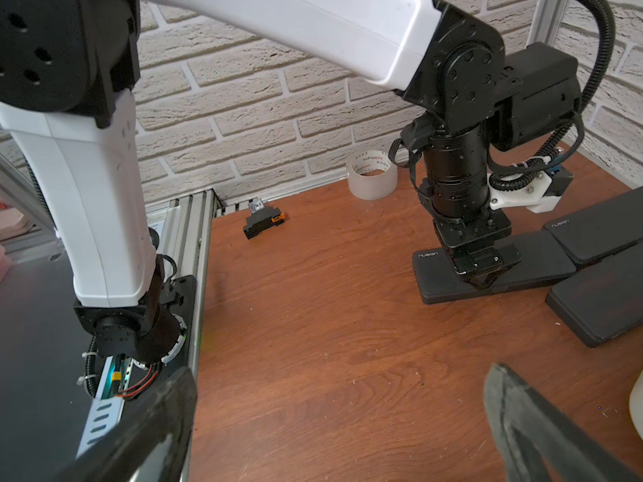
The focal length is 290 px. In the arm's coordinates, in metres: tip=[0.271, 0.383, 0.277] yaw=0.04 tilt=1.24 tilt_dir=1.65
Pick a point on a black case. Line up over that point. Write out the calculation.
Black case: pixel (642, 280)
Going straight down, the gripper lands at: (376, 478)
Gap right in the image ≈ 0.335 m
Gap up in the image ≈ 0.169 m
Image right, in the arm's axes = (cos(yaw), sin(yaw)) = (cos(0.04), sin(0.04)) = (0.999, 0.040)
Image up, in the arm's axes = (-sin(yaw), cos(yaw)) = (-0.040, 0.999)
Move = gap right * image right + gap up * image up = 0.335 * (0.999, 0.040) + 0.169 * (-0.040, 0.999) = (0.328, 0.182) m
Target = tip + move = (0.271, 0.383) + (0.328, 0.182) = (0.599, 0.565) m
Distance to move = sqrt(0.328^2 + 0.182^2) = 0.375 m
Lined up to begin with (within 0.02 m)? 0.375 >= 0.02, so no
